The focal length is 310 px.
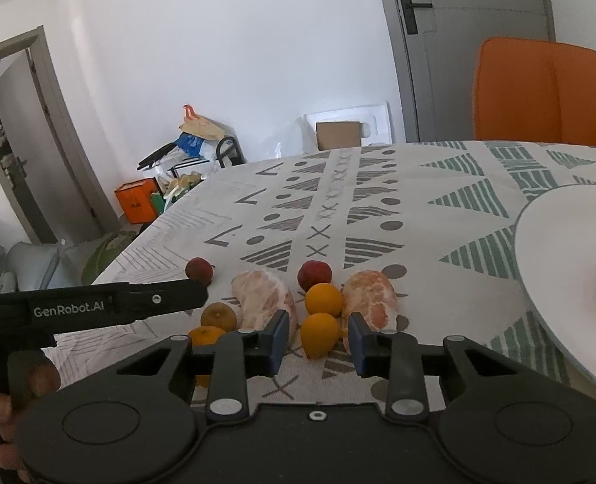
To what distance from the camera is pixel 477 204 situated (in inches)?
9.92

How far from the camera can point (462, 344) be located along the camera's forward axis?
78mm

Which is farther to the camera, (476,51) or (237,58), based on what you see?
(237,58)

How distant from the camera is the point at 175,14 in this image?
4.609ft

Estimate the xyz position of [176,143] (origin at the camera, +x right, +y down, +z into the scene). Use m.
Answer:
(-0.751, -0.600, 1.739)

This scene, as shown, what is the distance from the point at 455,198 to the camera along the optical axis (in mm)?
269

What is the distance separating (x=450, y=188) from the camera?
0.287m

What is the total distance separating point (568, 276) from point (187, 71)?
2.037 m

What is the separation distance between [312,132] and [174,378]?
66.14 inches

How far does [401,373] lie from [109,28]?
8.355ft

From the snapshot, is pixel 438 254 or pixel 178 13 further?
pixel 178 13

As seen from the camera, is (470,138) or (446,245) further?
(470,138)

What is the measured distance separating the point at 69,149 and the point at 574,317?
3.002 metres

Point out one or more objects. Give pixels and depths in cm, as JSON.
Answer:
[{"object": "table", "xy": [413, 186], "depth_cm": 30.8}, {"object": "brownish fruit", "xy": [218, 316], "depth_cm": 20.5}, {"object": "red fruit", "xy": [314, 273], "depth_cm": 22.0}, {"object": "white plate", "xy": [558, 235], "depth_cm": 16.5}]

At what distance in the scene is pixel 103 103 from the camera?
76.16 inches

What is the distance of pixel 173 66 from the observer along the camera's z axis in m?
1.631

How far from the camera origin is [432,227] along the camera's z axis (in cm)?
24.3

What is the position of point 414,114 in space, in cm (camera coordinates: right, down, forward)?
(59.2, -66.0, 142.3)
